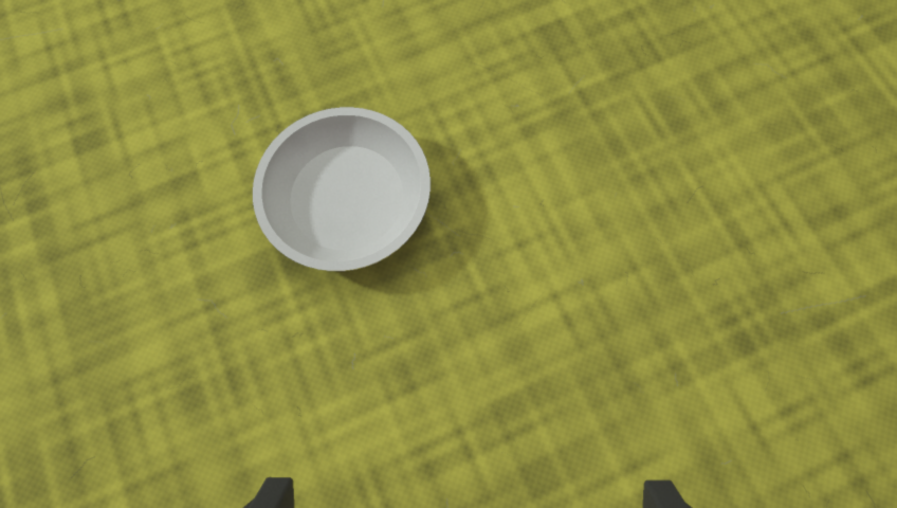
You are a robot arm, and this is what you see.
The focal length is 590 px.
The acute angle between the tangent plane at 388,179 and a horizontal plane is 0 deg.
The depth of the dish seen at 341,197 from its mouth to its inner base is 0.4 inches.
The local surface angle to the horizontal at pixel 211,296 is 0 deg.
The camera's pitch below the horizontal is 72 deg.
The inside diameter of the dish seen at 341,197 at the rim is 2.3 inches.
